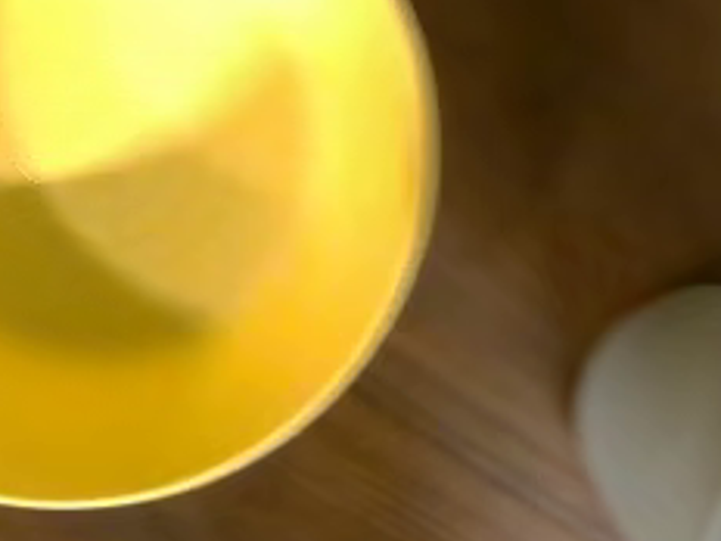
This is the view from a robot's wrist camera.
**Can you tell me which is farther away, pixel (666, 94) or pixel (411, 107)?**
pixel (666, 94)

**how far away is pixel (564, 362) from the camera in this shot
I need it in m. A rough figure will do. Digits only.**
0.24

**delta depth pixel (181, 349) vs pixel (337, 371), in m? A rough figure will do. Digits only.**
0.04

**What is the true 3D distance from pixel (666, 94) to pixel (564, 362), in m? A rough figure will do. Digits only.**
0.07

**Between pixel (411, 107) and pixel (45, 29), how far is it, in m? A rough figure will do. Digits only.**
0.08

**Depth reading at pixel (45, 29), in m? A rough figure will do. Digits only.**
0.20

